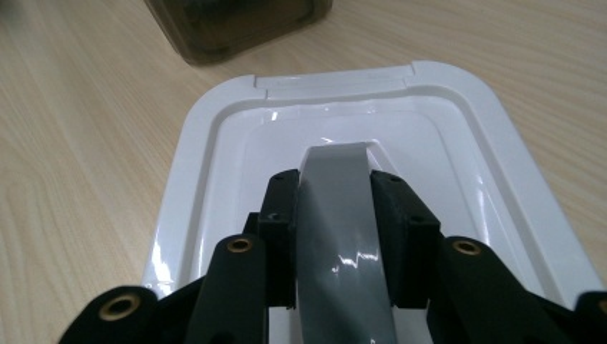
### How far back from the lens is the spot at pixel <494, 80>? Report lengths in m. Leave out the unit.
0.189

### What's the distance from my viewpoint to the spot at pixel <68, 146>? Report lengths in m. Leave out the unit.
0.192

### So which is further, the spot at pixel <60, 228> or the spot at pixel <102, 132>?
spot at pixel <102, 132>

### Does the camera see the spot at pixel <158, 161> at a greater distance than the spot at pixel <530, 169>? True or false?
True

